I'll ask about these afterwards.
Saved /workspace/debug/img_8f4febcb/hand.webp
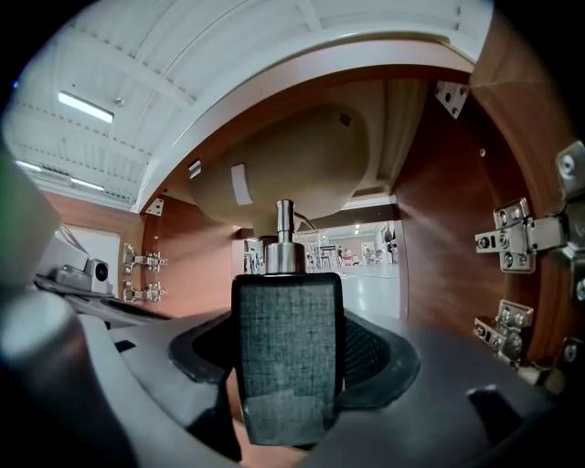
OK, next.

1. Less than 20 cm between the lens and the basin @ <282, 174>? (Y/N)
Y
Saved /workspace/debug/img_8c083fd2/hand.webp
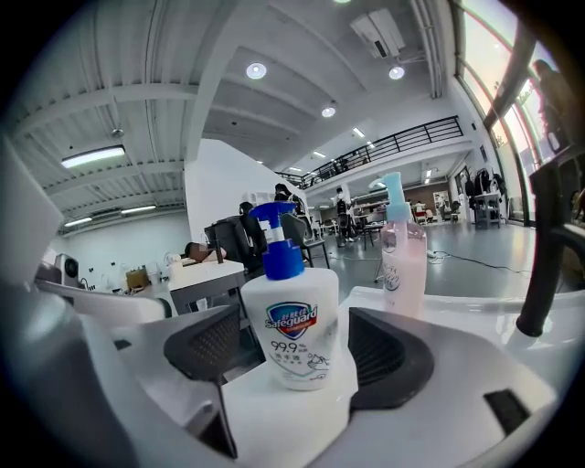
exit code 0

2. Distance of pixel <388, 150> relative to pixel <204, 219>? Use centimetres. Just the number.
625.6
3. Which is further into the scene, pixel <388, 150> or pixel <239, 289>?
pixel <388, 150>
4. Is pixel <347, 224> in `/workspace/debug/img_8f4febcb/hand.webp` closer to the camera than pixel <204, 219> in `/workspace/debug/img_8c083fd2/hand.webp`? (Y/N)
Y
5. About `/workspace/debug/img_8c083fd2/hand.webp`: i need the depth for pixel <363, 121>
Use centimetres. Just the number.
467.1
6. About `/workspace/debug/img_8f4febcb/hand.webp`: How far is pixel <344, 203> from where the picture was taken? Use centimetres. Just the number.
24.9
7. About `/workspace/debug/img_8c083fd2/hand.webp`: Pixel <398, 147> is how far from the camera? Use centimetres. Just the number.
378.5
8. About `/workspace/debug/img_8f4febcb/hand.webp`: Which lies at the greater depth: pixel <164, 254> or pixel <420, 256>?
pixel <164, 254>
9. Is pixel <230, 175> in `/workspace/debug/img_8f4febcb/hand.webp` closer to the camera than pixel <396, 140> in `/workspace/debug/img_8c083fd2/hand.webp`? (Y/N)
Y
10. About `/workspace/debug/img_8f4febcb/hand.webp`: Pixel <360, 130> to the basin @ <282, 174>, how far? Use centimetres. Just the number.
12.2
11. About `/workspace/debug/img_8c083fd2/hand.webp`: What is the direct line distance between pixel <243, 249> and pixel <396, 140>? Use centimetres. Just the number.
630.6
